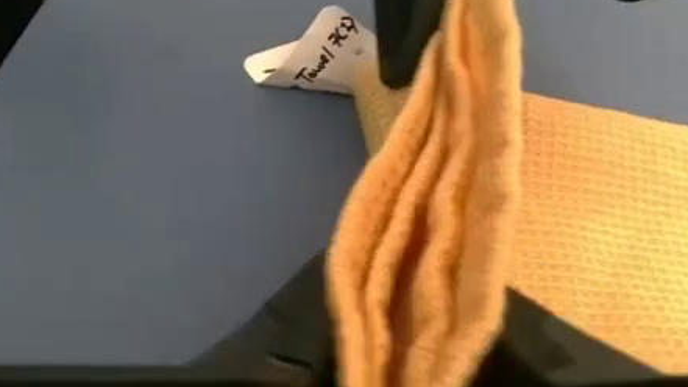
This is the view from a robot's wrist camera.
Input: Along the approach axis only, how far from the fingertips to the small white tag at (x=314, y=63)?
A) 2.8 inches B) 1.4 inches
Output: A
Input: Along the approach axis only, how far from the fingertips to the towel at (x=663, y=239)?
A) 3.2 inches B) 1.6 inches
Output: B
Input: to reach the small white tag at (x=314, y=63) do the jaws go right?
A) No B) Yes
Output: A
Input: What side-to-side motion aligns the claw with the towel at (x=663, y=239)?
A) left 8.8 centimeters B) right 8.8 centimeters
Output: B
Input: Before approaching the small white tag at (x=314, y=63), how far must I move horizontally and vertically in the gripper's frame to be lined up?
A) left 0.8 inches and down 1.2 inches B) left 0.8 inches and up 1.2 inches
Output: B
